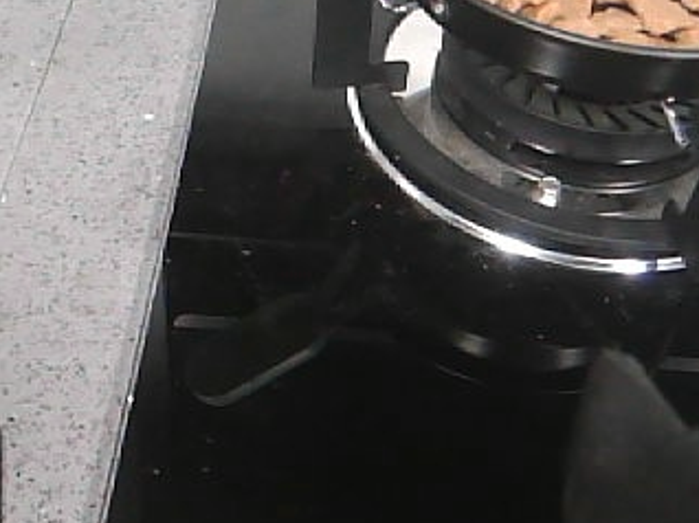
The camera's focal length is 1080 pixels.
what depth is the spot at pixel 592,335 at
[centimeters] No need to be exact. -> 35 centimeters.
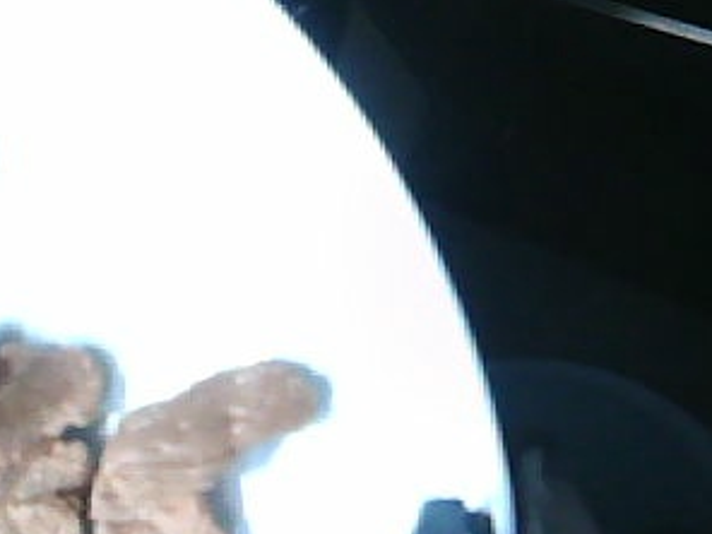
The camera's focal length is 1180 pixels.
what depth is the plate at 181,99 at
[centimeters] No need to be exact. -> 13 centimeters.
